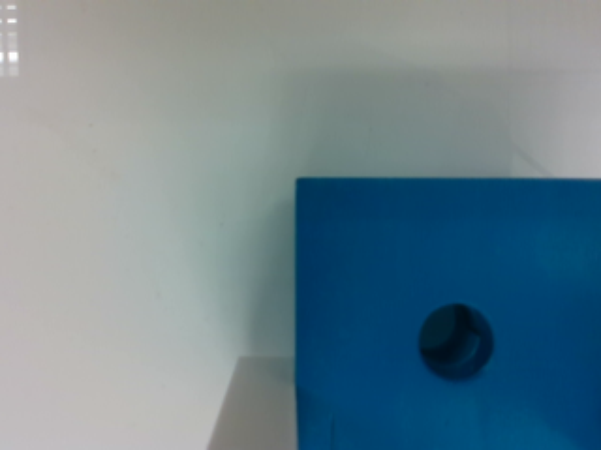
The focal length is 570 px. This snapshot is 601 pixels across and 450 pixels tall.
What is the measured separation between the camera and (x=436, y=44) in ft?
1.042

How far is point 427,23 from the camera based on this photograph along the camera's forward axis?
31.4 centimetres

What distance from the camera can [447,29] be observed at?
315mm
